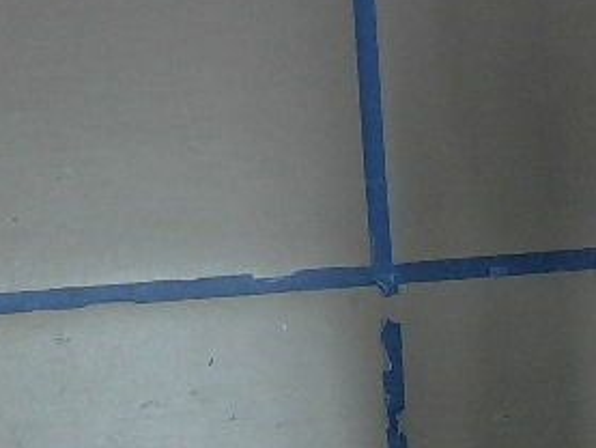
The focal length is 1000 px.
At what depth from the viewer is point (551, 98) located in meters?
0.467

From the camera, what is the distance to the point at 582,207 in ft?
1.543

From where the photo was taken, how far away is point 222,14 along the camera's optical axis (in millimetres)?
467

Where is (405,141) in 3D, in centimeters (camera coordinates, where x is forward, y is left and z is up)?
(47.0, -5.0, 3.8)

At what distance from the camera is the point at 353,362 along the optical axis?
18.75 inches

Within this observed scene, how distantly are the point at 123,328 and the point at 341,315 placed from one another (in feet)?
0.345

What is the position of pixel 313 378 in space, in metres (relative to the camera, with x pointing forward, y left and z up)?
(0.477, -0.007, -0.074)

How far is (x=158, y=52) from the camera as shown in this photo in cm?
46.8

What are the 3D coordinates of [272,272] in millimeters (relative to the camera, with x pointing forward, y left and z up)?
(474, 12, -23)

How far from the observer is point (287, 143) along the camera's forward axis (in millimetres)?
470

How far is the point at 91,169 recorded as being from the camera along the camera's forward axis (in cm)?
47.2

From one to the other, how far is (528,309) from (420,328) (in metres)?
0.051

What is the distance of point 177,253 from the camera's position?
474 millimetres

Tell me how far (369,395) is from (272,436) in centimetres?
5.1

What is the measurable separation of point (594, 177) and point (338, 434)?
0.170 meters

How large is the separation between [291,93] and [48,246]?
0.136 m

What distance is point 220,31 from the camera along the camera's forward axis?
0.467m

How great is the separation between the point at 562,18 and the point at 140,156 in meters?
0.203
